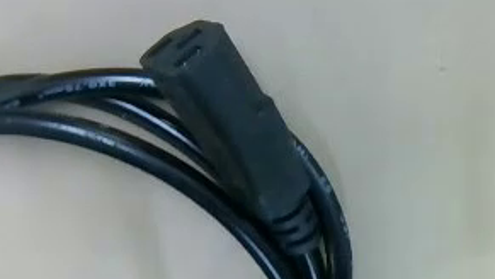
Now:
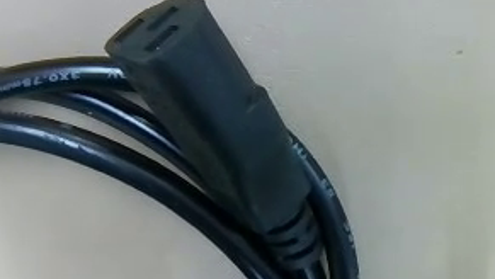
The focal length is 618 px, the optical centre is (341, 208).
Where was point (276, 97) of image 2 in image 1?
[281, 105]
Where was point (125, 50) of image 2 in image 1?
[156, 64]
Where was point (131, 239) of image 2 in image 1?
[155, 226]
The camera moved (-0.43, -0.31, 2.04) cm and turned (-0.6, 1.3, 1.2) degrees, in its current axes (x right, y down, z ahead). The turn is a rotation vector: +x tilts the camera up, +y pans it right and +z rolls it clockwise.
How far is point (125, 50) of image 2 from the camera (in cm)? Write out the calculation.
Same point in image 1: (156, 64)
Lens distortion: too large to triangulate
Depth ≈ 9.3 cm
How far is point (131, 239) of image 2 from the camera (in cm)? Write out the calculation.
Same point in image 1: (155, 226)
Lens distortion: too large to triangulate
Depth ≈ 14.1 cm
